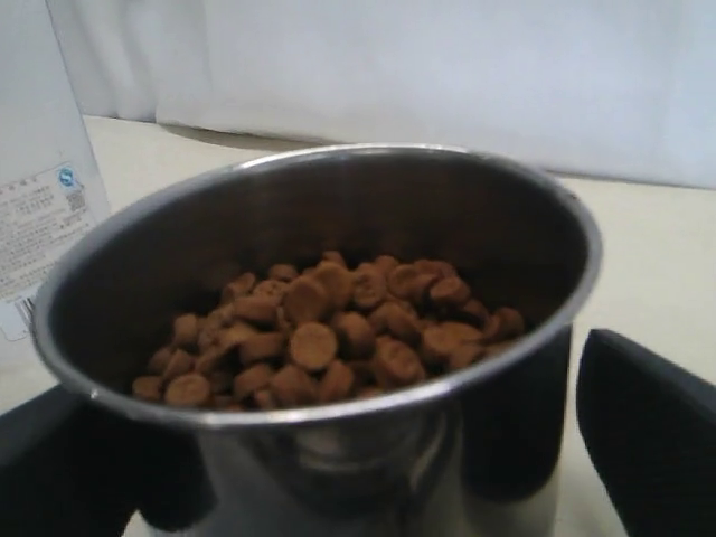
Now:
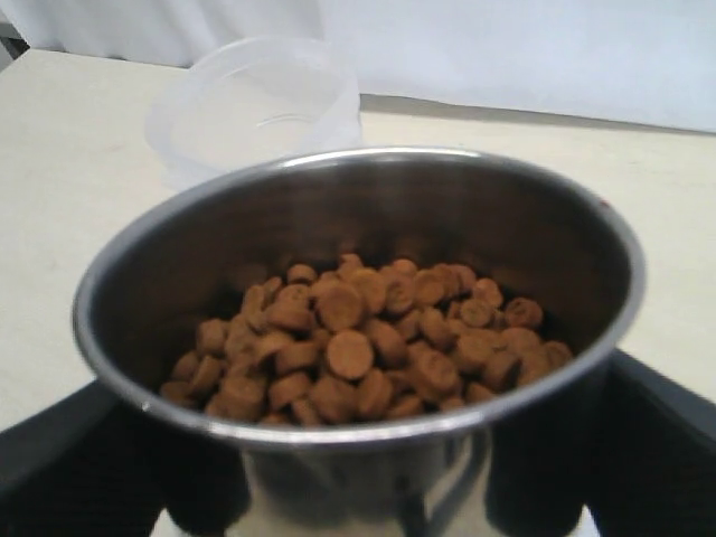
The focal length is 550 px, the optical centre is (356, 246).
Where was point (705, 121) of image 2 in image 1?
[646, 164]
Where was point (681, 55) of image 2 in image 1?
[603, 62]
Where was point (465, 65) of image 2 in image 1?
[364, 84]
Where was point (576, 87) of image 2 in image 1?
[485, 114]
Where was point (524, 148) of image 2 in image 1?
hidden
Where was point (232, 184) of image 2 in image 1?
moved
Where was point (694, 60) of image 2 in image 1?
[620, 69]
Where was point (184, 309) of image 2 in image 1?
moved
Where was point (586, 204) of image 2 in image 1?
moved
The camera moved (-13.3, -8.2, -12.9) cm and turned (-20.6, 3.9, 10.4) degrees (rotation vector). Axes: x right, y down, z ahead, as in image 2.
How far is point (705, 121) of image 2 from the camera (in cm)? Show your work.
Same point in image 1: (646, 164)
Lens distortion: small
Without the rotation = (646, 164) rotated by (20.6, -3.9, -10.4) degrees = (597, -109)
Disparity in y = -109 - 121 = -230 px
Pixels from centre = -109 - 246 = -355 px
Depth = (focal length × move down - pixels from centre × move ahead) / disparity = (550 × (-8.2) - (-355) × (-12.9)) / (-230) = (-4510 - 4579.5) / (-230) = -9089.5 / (-230) = 39.5 cm
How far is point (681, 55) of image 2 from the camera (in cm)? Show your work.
Same point in image 1: (603, 62)
Lens distortion: small
Without the rotation = (603, 62) rotated by (20.6, -3.9, -10.4) degrees = (546, -242)
Disparity in y = -242 - 55 = -297 px
Pixels from centre = -242 - 246 = -488 px
Depth = (focal length × move down - pixels from centre × move ahead) / disparity = (550 × (-8.2) - (-488) × (-12.9)) / (-297) = (-4510 - 6295.2) / (-297) = -10805.2 / (-297) = 36.4 cm
